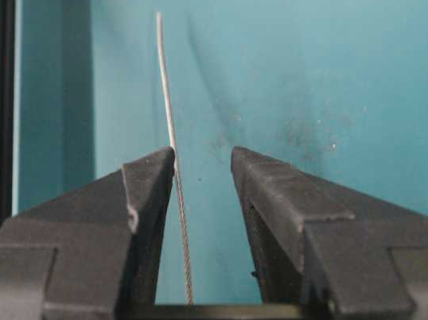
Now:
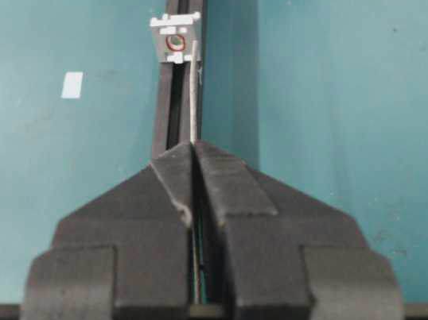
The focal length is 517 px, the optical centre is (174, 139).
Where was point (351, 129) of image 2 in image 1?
[192, 21]
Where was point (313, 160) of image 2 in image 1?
[150, 63]
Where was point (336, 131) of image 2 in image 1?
[176, 25]
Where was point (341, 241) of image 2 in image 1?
on the gripper
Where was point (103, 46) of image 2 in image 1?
out of view
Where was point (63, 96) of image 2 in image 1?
out of view
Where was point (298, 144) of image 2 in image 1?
[134, 46]
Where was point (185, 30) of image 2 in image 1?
out of view
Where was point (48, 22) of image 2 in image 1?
out of view
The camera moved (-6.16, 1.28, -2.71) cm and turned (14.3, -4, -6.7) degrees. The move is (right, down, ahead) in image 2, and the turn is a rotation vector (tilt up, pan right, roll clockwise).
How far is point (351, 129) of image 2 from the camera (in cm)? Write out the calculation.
Match in image 1: (192, 21)
Lens distortion: small
Without the rotation = (192, 21) rotated by (-14.3, 4, 6.7) degrees = (233, 156)
Parallax in x = 233 - 351 = -118 px
Pixels from centre = 233 - 174 = 59 px
Depth = (focal length × move right - pixels from centre × move ahead) / parallax = (517 × (-6.16) - 59 × (-2.71)) / (-118) = (-3184.72 - (-159.89)) / (-118) = -3024.83 / (-118) = 25.6 cm
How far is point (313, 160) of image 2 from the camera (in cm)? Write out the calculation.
Match in image 1: (150, 63)
Lens distortion: small
Without the rotation = (150, 63) rotated by (-14.3, 4, 6.7) degrees = (188, 192)
Parallax in x = 188 - 313 = -125 px
Pixels from centre = 188 - 174 = 14 px
Depth = (focal length × move right - pixels from centre × move ahead) / parallax = (517 × (-6.16) - 14 × (-2.71)) / (-125) = (-3184.72 - (-37.94)) / (-125) = -3146.78 / (-125) = 25.2 cm
